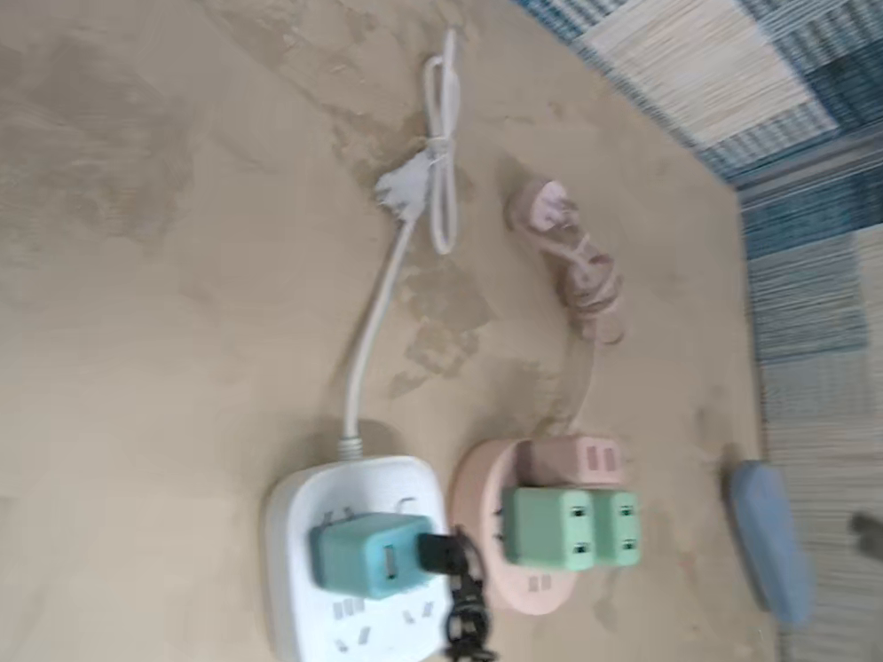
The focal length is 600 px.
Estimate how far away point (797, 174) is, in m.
0.720
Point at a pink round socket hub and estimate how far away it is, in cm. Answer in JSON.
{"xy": [530, 590], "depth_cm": 36.0}
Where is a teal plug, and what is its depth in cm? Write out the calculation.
Pixel: (365, 549)
Edges: (314, 555), (417, 555)
Size in pixels = 417 − 314 = 103 px
Actual size ≈ 4.5 cm
Depth = focal length × actual size ÷ size in pixels = 600 × 4.5 ÷ 103 = 26.2 cm
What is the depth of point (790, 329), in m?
0.711
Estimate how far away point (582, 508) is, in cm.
33.1
